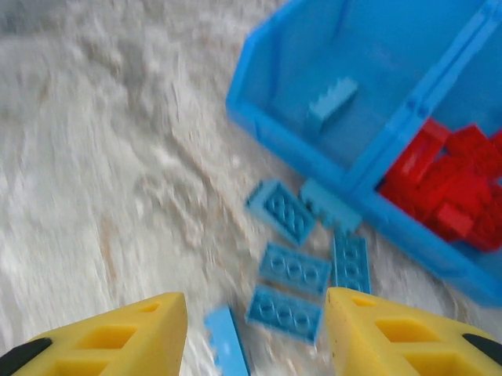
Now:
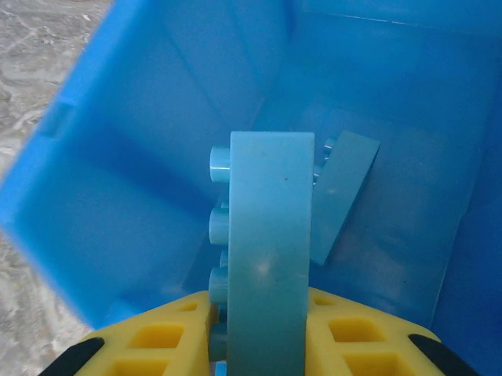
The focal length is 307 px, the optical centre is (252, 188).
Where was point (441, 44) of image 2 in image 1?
[399, 65]
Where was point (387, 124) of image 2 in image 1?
[364, 89]
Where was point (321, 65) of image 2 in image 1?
[344, 54]
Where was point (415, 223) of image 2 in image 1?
[361, 129]
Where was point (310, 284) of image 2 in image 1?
[309, 138]
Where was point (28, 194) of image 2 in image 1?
[261, 36]
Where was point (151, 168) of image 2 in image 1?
[277, 54]
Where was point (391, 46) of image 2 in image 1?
[378, 58]
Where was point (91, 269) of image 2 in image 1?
[249, 76]
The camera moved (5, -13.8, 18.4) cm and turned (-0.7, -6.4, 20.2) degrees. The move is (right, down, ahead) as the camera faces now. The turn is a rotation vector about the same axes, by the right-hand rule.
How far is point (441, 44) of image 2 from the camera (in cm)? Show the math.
In image 1: (399, 65)
Lens distortion: small
Corrected for the turn = (399, 65) rotated by (0.7, 6.4, -20.2) degrees = (387, 2)
Shift in x = 387 - 441 = -54 px
Pixels from centre = 387 - 252 = 135 px
Depth = (focal length · move right - pixels from centre · move ahead) / shift = (307 · 5 - 135 · 18.4) / (-54) = (1535 - 2484) / (-54) = -949 / (-54) = 17.6 cm
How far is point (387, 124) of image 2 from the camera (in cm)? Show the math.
In image 1: (364, 89)
Lens distortion: small
Corrected for the turn = (364, 89) rotated by (0.7, 6.4, -20.2) degrees = (360, 40)
Shift in y = 40 - 124 = -84 px
Pixels from centre = 40 - 188 = -148 px
Depth = (focal length · move down - pixels from centre · move ahead) / shift = (307 · (-13.8) - (-148) · 18.4) / (-84) = (-4236.6 - (-2723.2)) / (-84) = -1513.4 / (-84) = 18.0 cm
